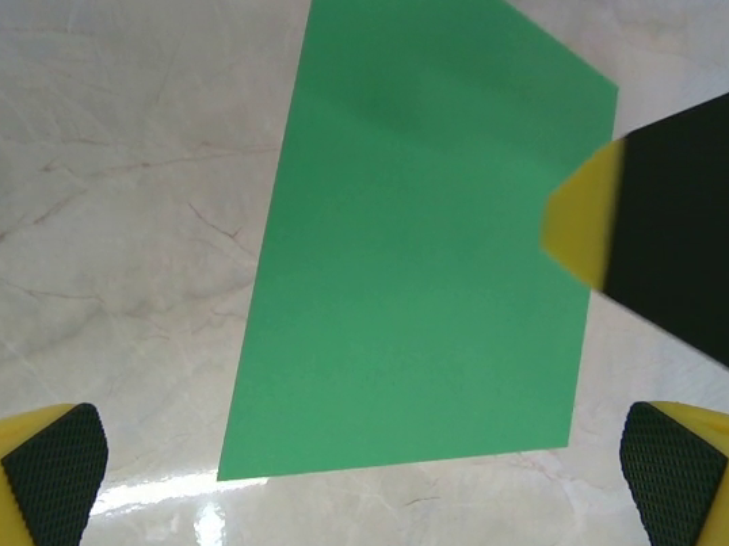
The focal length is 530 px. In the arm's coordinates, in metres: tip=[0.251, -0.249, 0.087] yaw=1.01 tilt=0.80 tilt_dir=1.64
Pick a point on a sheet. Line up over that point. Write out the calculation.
Sheet: pixel (419, 268)
Where the gripper would land: (195, 354)
Error right in the image ≈ 0.085 m
Error up in the image ≈ 0.019 m
Image right, in the arm's axes = (cos(yaw), sin(yaw)) = (cos(1.01), sin(1.01)) = (0.532, 0.847)
Image up, in the arm's axes = (-sin(yaw), cos(yaw)) = (-0.847, 0.532)
Move = error right × image right + error up × image up = 0.085 × (0.532, 0.847) + 0.019 × (-0.847, 0.532) = (0.029, 0.082) m
Target = tip + move = (0.251, -0.249) + (0.029, 0.082) = (0.280, -0.167) m
Distance to move = √(0.029² + 0.082²) = 0.087 m
Lined up to begin with (within 0.02 m)? 0.087 ≥ 0.02, so no
